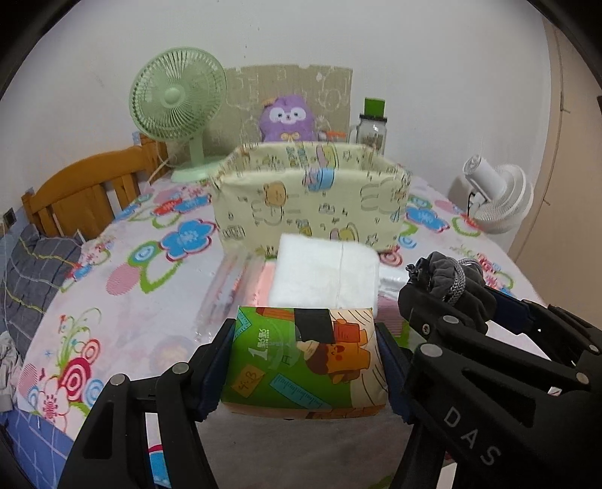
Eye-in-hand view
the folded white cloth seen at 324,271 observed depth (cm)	18.5
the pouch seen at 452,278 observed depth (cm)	10.3
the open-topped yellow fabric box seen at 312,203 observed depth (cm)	21.1
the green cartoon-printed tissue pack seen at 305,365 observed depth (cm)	9.0
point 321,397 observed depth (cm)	8.2
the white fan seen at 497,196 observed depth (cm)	55.0
